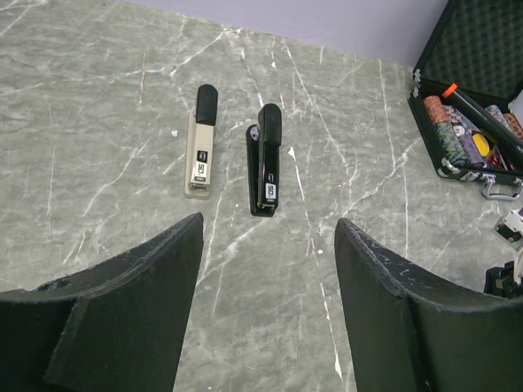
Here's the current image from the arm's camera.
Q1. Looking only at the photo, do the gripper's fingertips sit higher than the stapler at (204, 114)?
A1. No.

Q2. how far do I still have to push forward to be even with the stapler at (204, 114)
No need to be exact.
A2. 27 centimetres.

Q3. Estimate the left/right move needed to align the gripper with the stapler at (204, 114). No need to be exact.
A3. 10 centimetres to the left.

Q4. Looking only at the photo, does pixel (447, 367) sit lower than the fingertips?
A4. Yes.

